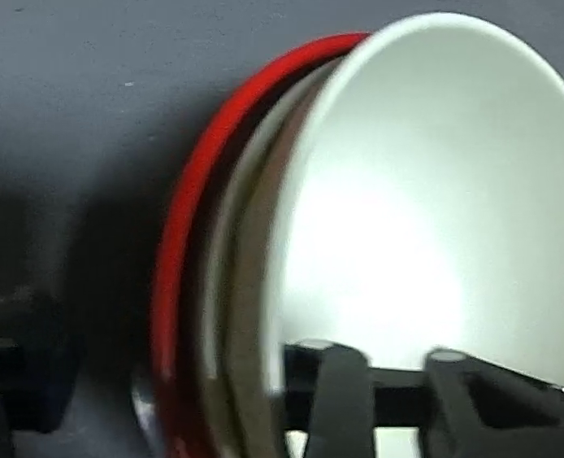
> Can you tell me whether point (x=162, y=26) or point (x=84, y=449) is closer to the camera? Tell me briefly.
The nearer one is point (x=84, y=449).
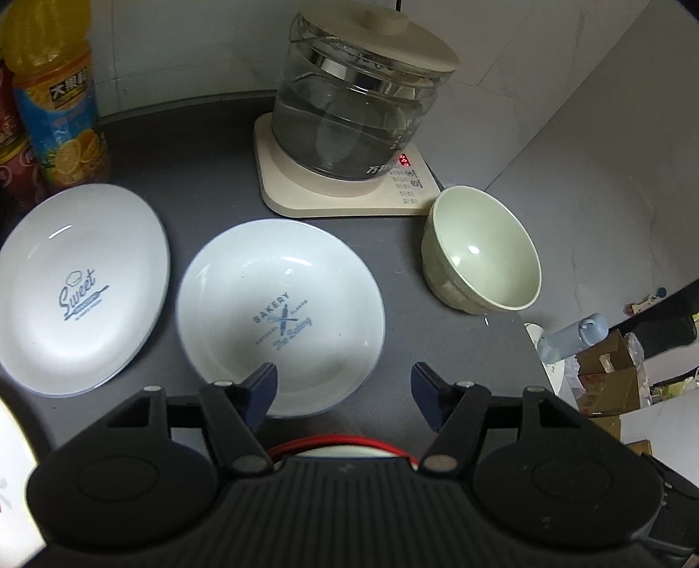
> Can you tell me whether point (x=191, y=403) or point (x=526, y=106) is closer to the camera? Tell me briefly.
The nearer one is point (x=191, y=403).
